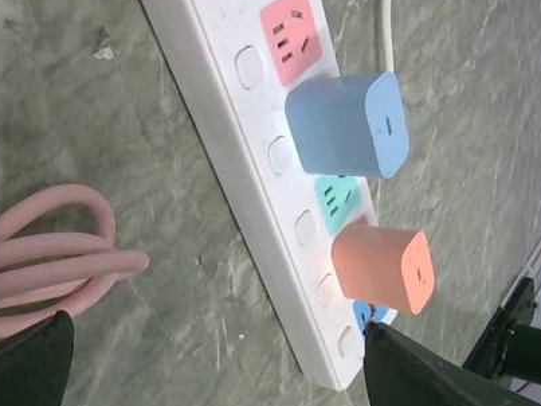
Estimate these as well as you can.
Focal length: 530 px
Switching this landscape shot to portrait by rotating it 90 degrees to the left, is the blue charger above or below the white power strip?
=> Above
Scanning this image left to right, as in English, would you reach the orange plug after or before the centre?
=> After
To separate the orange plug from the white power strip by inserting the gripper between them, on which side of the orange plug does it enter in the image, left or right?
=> Left
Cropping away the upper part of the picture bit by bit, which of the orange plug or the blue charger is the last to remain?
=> The orange plug
